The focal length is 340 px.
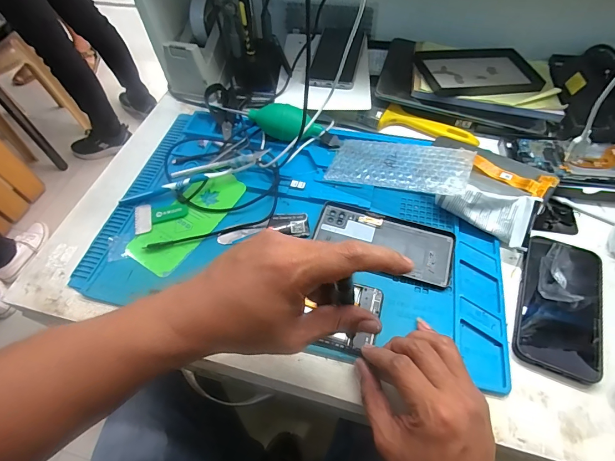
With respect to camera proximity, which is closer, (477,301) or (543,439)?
(543,439)

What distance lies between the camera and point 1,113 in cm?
138.8

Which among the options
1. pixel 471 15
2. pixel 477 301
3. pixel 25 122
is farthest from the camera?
pixel 25 122

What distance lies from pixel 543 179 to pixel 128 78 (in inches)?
67.26

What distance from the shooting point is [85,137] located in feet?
5.050

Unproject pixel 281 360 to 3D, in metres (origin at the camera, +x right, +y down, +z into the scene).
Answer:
(-0.025, 0.131, 0.341)

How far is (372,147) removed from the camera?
18.54 inches

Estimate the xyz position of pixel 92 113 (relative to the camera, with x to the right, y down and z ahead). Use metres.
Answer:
(-0.927, -0.503, 1.472)

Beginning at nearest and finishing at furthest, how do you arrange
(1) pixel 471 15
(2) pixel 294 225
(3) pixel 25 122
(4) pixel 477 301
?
(4) pixel 477 301 → (2) pixel 294 225 → (1) pixel 471 15 → (3) pixel 25 122

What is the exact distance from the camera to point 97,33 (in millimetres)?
1336

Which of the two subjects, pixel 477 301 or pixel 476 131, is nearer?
pixel 477 301

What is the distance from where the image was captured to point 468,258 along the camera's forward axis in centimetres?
39.2

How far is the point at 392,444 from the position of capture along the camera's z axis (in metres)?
0.270

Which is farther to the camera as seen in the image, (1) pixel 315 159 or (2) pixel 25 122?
(2) pixel 25 122

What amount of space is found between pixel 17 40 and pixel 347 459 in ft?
5.697

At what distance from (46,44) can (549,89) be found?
151.0cm

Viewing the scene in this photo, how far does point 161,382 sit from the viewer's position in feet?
1.828

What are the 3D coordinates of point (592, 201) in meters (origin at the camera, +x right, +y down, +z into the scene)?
(0.368, -0.037, 0.441)

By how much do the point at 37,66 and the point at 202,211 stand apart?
1.481 metres

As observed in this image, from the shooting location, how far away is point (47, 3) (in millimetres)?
1147

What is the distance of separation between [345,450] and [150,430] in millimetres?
285

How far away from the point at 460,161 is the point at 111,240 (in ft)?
1.449

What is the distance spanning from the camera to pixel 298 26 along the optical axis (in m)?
0.625
